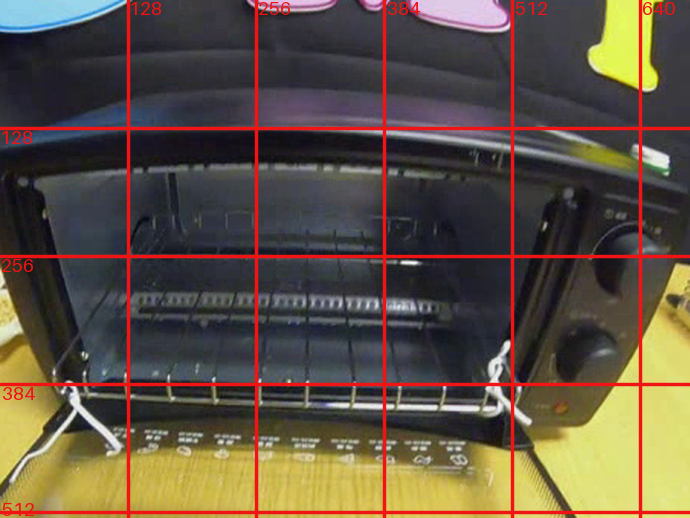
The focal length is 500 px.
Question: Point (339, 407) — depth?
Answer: From the viewpoint of this photo, point (339, 407) is 24.3 cm away.

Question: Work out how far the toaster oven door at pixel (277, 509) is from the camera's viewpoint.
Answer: The z-distance from the camera to the toaster oven door at pixel (277, 509) is 21.5 cm.

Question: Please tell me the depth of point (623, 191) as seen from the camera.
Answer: Seen from the camera, point (623, 191) lies at a depth of 20.5 cm.

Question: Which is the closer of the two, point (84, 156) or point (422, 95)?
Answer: Of point (84, 156) and point (422, 95), the lower depth value goes to point (84, 156).

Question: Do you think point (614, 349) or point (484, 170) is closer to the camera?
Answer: The nearer to the camera, of point (614, 349) and point (484, 170), is point (484, 170).

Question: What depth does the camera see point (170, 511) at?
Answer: The distance from the camera to point (170, 511) is 20.5 cm.

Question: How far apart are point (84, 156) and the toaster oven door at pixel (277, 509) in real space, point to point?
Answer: The Euclidean distance from point (84, 156) to the toaster oven door at pixel (277, 509) measures 20.8 cm.

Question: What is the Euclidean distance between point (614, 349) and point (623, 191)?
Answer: A straight line from point (614, 349) to point (623, 191) would be 9.4 cm long.

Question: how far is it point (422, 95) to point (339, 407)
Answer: The Euclidean distance from point (422, 95) to point (339, 407) measures 54.9 cm.

